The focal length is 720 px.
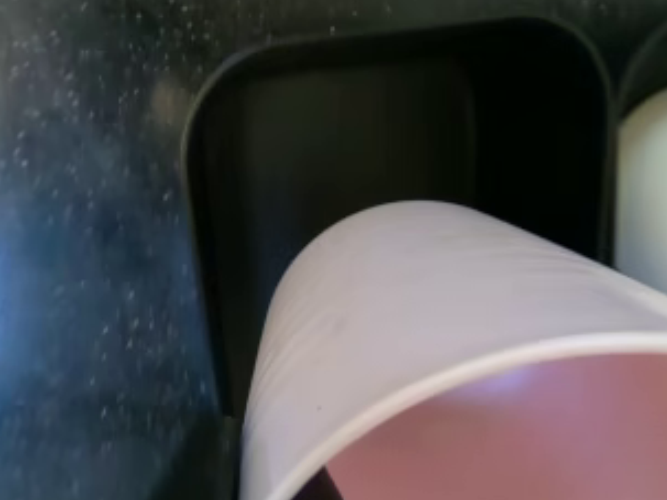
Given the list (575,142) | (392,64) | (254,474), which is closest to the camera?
(254,474)

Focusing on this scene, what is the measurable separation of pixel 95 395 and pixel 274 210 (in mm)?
66

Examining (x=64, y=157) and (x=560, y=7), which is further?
(x=560, y=7)

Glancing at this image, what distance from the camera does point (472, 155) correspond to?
7.26 inches

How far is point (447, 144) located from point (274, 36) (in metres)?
0.051

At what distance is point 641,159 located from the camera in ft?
0.548

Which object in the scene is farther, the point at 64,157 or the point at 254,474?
the point at 64,157

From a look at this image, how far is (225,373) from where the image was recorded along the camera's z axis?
17.9 centimetres

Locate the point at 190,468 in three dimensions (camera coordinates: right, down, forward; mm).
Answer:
(-16, 24, 78)

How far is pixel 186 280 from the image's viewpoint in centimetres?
17.5

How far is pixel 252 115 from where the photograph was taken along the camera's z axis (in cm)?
16.8

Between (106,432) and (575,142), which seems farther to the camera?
(106,432)

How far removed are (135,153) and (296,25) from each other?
48 millimetres

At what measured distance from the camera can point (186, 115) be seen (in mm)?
164

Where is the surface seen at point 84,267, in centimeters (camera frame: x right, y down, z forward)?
(-6.0, 0.4, 16.6)

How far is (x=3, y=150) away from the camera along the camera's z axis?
0.153m

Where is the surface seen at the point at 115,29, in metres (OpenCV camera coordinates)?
(-0.049, -0.050, 0.154)

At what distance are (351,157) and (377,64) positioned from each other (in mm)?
23

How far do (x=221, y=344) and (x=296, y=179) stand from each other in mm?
45

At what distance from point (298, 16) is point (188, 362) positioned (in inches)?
3.52

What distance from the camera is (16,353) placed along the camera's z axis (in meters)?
0.166

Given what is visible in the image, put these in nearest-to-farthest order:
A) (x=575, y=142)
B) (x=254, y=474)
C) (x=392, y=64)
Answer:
(x=254, y=474) < (x=575, y=142) < (x=392, y=64)

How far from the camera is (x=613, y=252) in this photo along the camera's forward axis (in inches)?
6.11
